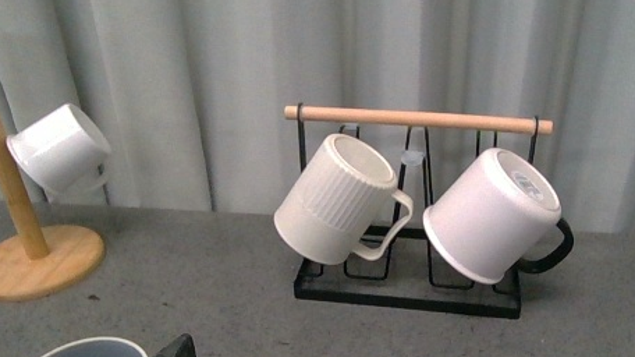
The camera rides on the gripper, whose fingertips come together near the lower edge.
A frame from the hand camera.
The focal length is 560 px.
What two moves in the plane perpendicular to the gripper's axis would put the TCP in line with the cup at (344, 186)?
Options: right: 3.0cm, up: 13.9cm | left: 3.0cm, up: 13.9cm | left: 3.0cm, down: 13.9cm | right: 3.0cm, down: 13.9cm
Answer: left: 3.0cm, down: 13.9cm
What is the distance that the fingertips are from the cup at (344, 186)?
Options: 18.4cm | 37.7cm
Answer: 37.7cm
